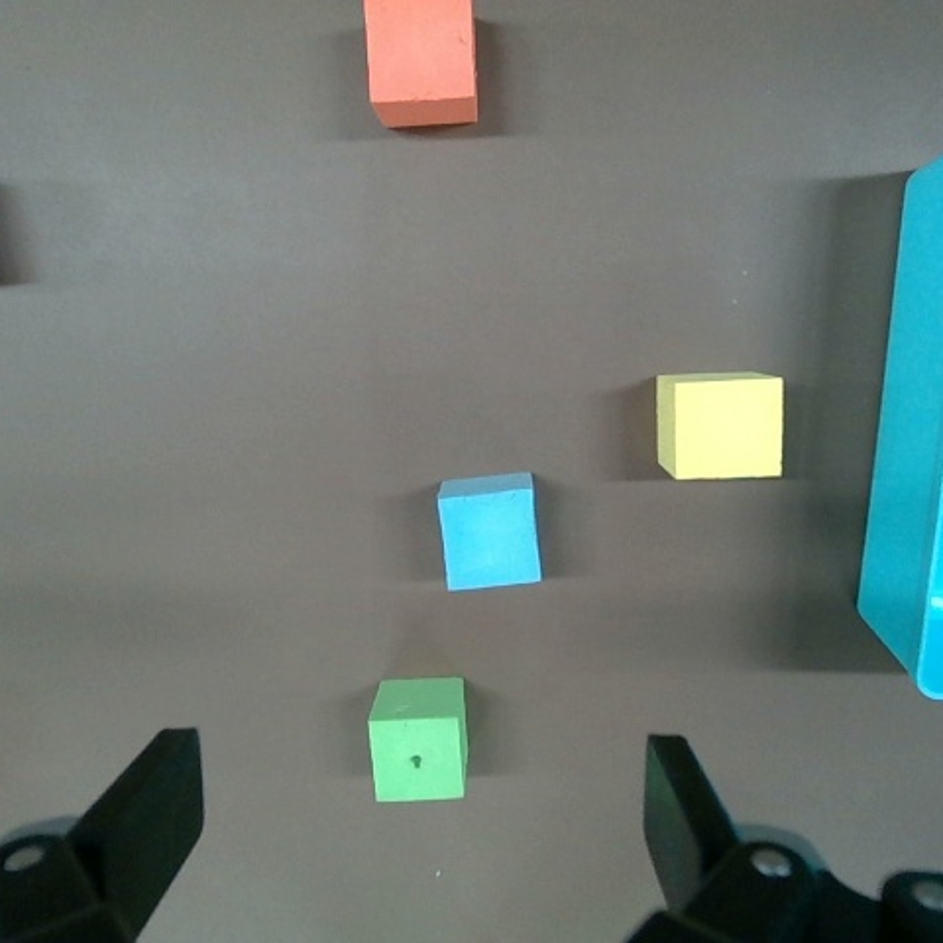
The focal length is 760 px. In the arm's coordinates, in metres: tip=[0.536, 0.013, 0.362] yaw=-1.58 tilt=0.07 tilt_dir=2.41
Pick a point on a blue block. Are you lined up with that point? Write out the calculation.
Blue block: at (486, 511)
Where the gripper would land: (483, 473)
Gap right in the picture ≈ 0.003 m
Gap up in the picture ≈ -0.016 m
Picture right, in the arm's axes = (cos(yaw), sin(yaw)) = (cos(-1.58), sin(-1.58)) = (-0.009, -1.000)
Picture up, in the arm's axes = (-sin(yaw), cos(yaw)) = (1.000, -0.009)
Move = gap right × picture right + gap up × picture up = 0.003 × (-0.009, -1.000) + (-0.016) × (1.000, -0.009) = (-0.016, -0.003) m
Goal = tip + move = (0.536, 0.013) + (-0.016, -0.003) = (0.520, 0.010) m
Length of the move = √((-0.016)² + (-0.003)²) = 0.016 m
Lined up (within 0.02 m)? 0.016 < 0.02, so yes
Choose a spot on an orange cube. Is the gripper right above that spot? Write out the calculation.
Orange cube: at (421, 40)
Where the gripper would land: (483, 473)
Gap right in the picture ≈ -0.030 m
Gap up in the picture ≈ 0.253 m
Picture right, in the arm's axes = (cos(yaw), sin(yaw)) = (cos(-1.58), sin(-1.58)) = (-0.009, -1.000)
Picture up, in the arm's axes = (-sin(yaw), cos(yaw)) = (1.000, -0.009)
Move = gap right × picture right + gap up × picture up = -0.030 × (-0.009, -1.000) + 0.253 × (1.000, -0.009) = (0.253, 0.028) m
Goal = tip + move = (0.536, 0.013) + (0.253, 0.028) = (0.789, 0.041) m
Length of the move = √(0.253² + 0.028²) = 0.255 m
Lined up (within 0.02 m)? 0.255 ≥ 0.02, so no
